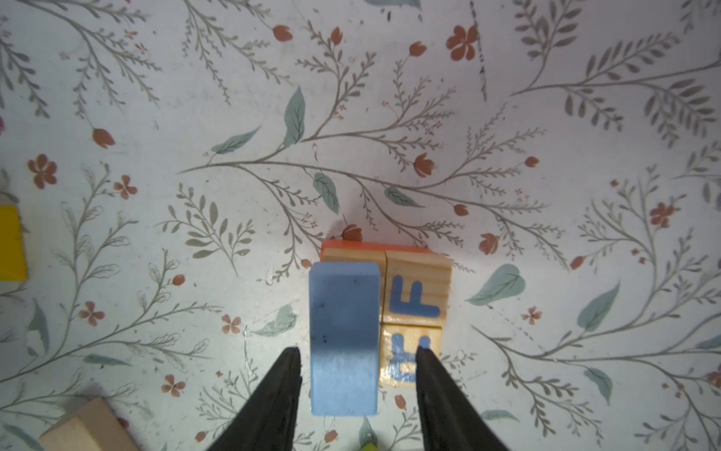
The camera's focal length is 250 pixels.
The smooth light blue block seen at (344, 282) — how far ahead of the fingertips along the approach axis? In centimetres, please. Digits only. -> 1.7
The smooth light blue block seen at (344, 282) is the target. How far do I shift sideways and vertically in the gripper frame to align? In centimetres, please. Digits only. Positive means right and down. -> (-0.4, -2.2)
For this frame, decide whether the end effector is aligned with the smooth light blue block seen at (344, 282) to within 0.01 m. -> nope
